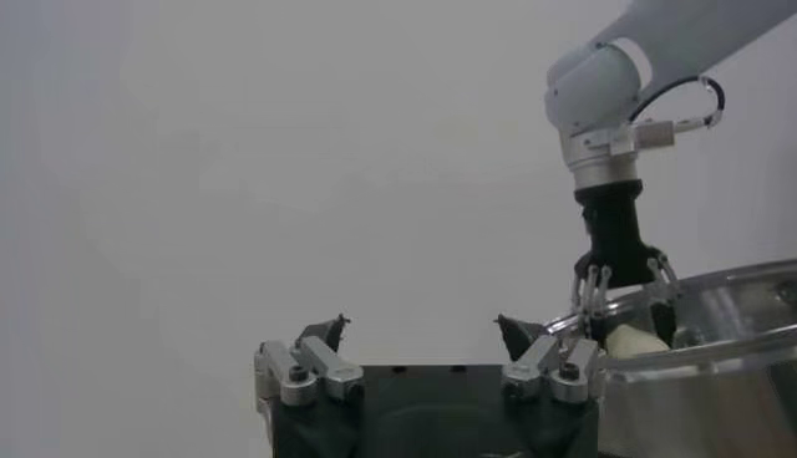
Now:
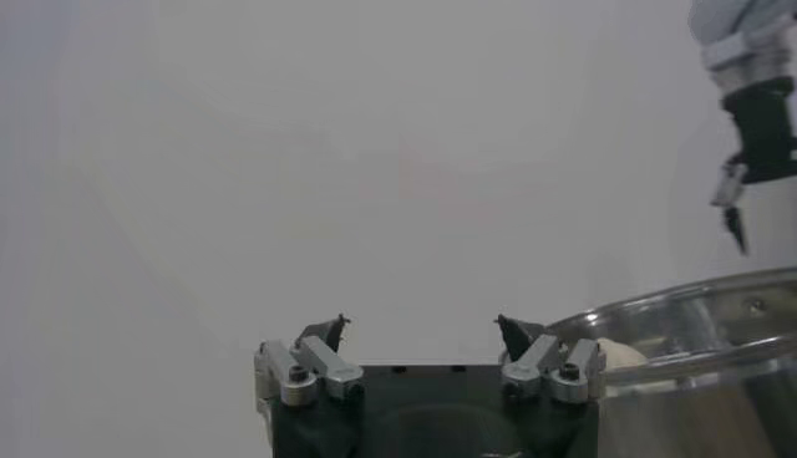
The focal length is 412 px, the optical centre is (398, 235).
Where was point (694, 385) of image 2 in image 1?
[716, 370]
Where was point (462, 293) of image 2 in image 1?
[482, 282]
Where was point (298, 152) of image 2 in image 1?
[319, 144]
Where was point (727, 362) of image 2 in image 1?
[749, 349]
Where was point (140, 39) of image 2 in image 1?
[166, 36]
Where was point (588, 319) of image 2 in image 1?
[609, 307]
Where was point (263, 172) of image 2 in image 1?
[286, 164]
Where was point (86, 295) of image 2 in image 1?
[122, 284]
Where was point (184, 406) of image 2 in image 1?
[215, 390]
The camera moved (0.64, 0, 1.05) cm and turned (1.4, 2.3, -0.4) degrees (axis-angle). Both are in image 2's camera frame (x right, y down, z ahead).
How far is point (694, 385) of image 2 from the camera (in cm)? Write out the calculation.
Same point in image 1: (716, 370)
Lens distortion: small
Corrected for the turn = (716, 370) rotated by (-1.4, -2.3, 0.4) degrees = (692, 379)
Disparity in y = 379 - 385 = -6 px, too small to triangulate
Depth ≈ 23.8 cm
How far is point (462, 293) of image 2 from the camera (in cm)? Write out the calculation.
Same point in image 1: (482, 282)
Lens distortion: small
Corrected for the turn = (482, 282) rotated by (-1.4, -2.3, 0.4) degrees = (465, 292)
Disparity in x = 465 - 462 = 3 px, too small to triangulate
Depth ≈ 66.6 cm
